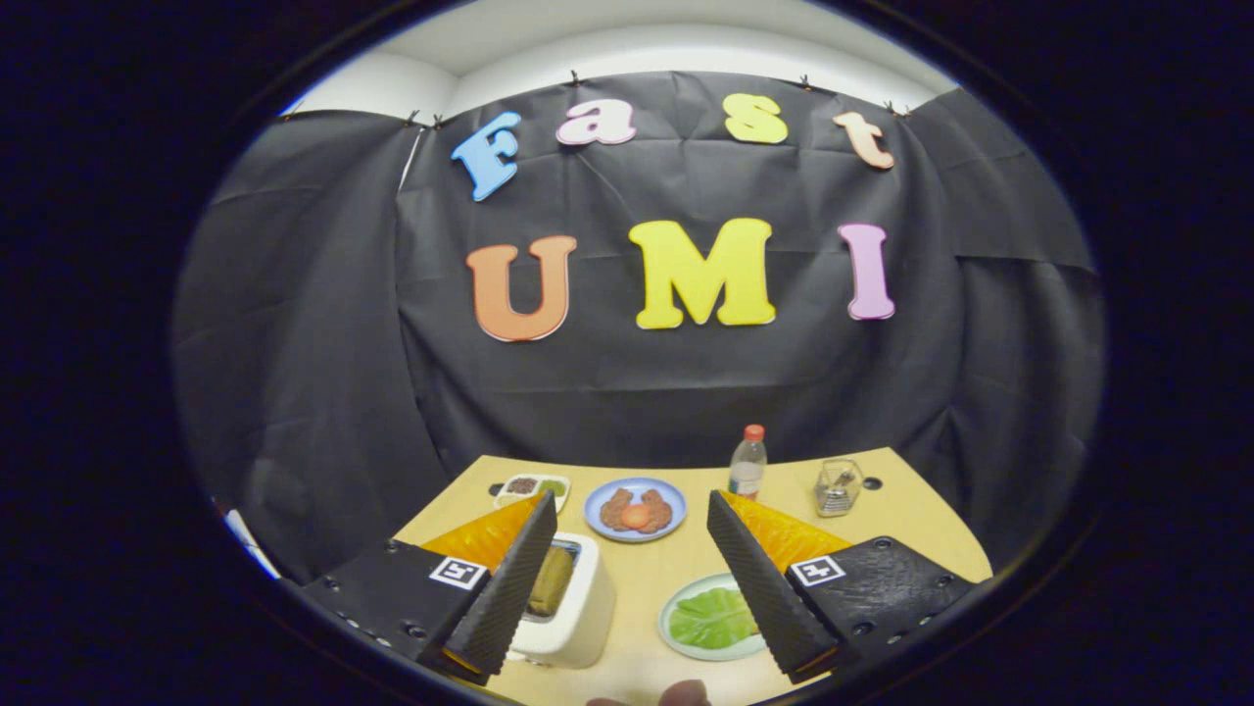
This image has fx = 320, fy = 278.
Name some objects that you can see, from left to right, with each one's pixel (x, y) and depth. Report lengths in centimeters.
colorful foam letter: [480, 153]; 69.1 cm
colorful foam letter: [495, 314]; 81.8 cm
brown meat: [610, 512]; 56.0 cm
blue plate: [638, 485]; 65.1 cm
brown meat: [660, 512]; 55.1 cm
colorful foam letter: [735, 262]; 74.7 cm
clear plastic bottle: [748, 462]; 48.8 cm
clear glass cup: [838, 485]; 47.2 cm
colorful foam letter: [871, 300]; 68.5 cm

